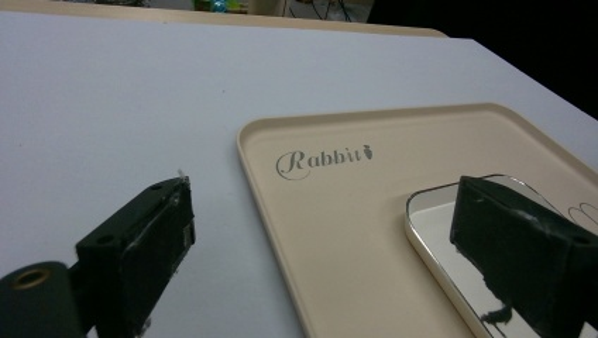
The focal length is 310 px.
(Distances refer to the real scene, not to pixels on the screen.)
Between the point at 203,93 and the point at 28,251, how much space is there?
19.0 centimetres

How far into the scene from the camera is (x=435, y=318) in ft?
0.642

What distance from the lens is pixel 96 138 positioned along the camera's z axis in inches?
9.28

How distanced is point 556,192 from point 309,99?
0.914 ft

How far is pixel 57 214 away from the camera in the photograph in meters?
0.190

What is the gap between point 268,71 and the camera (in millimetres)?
361

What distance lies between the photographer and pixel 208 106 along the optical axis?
293 mm

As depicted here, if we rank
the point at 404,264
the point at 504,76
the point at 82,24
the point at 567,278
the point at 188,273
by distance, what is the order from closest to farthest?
the point at 567,278, the point at 188,273, the point at 404,264, the point at 82,24, the point at 504,76

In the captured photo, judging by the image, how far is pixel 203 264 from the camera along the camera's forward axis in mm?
189

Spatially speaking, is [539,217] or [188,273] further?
[188,273]

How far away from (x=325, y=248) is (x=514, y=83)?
1.662 feet

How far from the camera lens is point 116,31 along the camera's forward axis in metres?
0.345

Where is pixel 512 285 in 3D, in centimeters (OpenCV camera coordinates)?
(5.2, 2.8, 7.4)

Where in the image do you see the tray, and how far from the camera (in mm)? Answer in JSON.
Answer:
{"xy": [367, 183], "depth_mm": 267}

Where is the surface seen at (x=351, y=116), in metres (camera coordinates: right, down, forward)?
(0.055, -0.055, 0.319)

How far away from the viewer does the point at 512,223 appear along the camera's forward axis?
74 millimetres

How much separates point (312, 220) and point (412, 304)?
0.087m

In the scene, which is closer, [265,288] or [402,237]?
[265,288]
